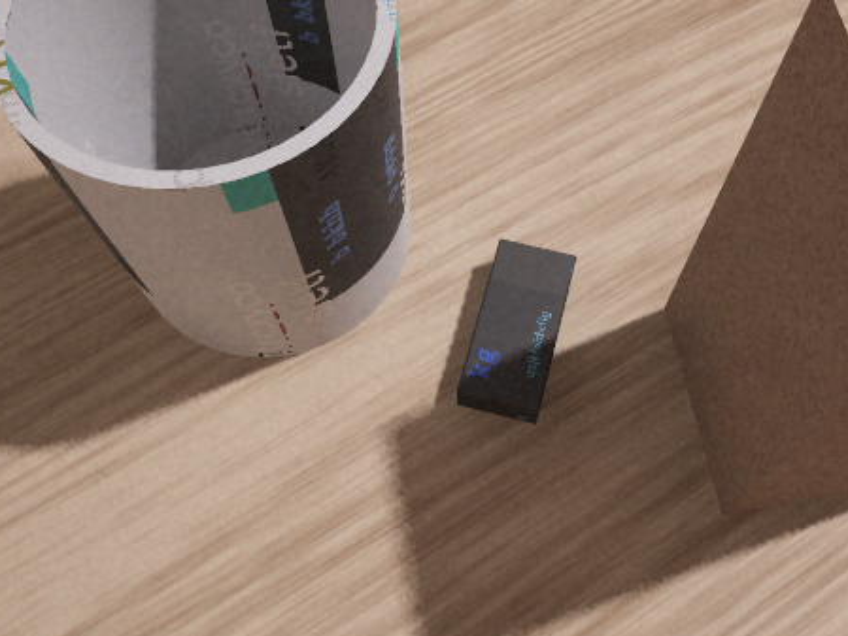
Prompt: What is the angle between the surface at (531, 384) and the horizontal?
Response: Approximately 1°

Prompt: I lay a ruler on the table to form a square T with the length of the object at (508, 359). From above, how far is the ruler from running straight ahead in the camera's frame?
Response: Approximately 74°

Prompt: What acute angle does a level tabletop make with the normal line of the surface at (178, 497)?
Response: Approximately 90°

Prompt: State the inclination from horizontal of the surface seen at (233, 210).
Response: Approximately 89°

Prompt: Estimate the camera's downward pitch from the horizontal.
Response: Approximately 65°

